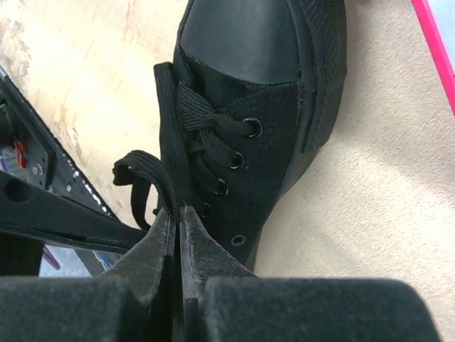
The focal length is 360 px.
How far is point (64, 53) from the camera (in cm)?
32.6
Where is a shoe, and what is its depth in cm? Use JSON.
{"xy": [249, 83], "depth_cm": 14.7}
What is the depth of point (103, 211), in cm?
36.1
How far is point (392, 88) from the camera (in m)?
0.15
